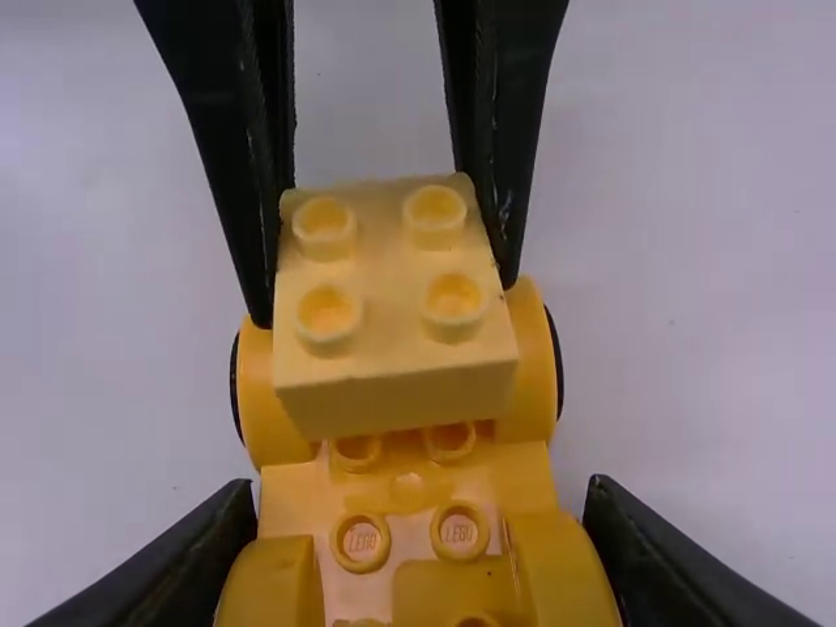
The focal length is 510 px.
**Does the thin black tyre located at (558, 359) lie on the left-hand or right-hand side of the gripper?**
Should be right.

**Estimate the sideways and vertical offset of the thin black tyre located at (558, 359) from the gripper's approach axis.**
The gripper should go 1.0 inches to the right and 0.9 inches up.

